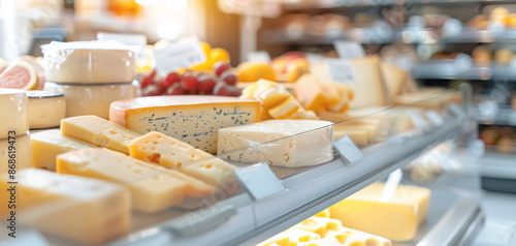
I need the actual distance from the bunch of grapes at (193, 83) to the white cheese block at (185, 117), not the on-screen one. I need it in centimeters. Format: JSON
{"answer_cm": 22.6}
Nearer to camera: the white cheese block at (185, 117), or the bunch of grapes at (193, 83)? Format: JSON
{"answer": "white cheese block"}
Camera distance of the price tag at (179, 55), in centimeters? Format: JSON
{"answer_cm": 128.9}
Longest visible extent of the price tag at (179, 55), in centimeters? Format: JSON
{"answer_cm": 8.4}
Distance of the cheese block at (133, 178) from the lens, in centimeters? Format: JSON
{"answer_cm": 70.0}
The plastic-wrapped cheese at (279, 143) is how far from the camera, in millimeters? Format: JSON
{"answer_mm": 839}
